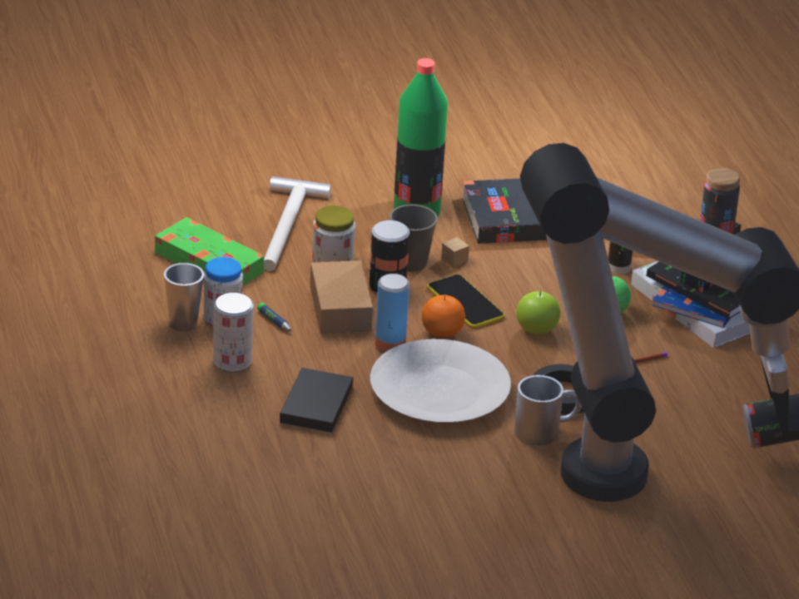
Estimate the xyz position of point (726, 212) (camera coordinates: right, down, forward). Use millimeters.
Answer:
(562, -150, 4890)

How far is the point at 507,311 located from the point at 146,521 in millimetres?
853

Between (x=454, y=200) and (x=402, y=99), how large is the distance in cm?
26.7

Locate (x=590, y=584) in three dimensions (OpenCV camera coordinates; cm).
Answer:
(29.4, 43.9, 437.7)

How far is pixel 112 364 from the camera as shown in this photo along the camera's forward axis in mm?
4792

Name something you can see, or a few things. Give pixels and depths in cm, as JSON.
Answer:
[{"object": "cup", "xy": [419, 232], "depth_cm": 500.9}]

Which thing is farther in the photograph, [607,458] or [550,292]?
[550,292]

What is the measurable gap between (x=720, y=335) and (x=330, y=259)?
2.296ft

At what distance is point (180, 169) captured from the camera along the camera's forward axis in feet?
17.440

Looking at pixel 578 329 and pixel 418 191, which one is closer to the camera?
pixel 578 329

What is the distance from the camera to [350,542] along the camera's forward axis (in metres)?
4.434

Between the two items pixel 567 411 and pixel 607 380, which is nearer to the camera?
pixel 607 380

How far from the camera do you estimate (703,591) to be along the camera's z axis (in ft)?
14.355

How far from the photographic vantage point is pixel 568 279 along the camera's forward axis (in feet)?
14.186

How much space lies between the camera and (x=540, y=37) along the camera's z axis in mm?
5801

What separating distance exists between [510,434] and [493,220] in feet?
1.958

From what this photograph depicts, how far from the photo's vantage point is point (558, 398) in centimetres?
462.5

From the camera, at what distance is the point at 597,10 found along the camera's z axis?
5.910 m
